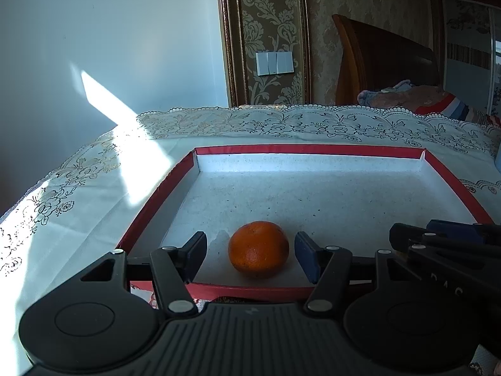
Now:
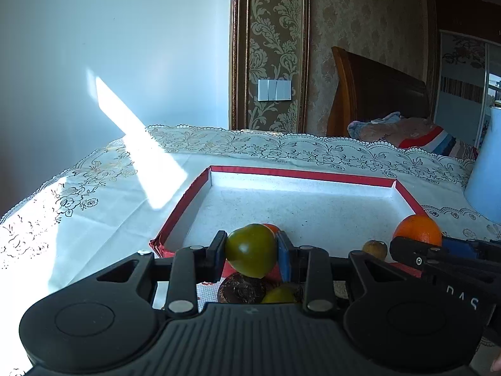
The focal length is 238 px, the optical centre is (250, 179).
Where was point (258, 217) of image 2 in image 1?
[256, 208]
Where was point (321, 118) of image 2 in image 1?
[329, 90]
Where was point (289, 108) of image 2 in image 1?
[293, 81]
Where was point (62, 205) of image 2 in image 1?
[40, 212]
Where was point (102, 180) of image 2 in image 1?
[82, 179]
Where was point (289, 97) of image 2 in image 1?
[292, 70]
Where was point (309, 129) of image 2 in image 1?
[317, 102]
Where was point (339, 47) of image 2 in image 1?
[340, 14]
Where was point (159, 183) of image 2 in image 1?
[141, 175]
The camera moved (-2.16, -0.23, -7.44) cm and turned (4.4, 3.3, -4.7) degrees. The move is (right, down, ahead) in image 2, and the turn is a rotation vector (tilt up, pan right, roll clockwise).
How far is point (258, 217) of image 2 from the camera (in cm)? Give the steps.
Match in image 1: (256, 208)
Lens distortion: small
With the camera's turn undone = (256, 208) rotated by (-4.4, -3.3, 4.7) degrees = (239, 227)
Parallax in x = 239 - 258 = -19 px
Pixels from centre = 239 - 250 = -11 px
Depth = (focal length × move right - pixels from centre × move ahead) / parallax = (238 × (-2.16) - (-11) × (-7.44)) / (-19) = (-514.08 - 81.84) / (-19) = -595.92 / (-19) = 31.4 cm
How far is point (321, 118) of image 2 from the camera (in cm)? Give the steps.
Match in image 1: (329, 90)
Lens distortion: too large to triangulate
Depth by eye ≈ 123.8 cm
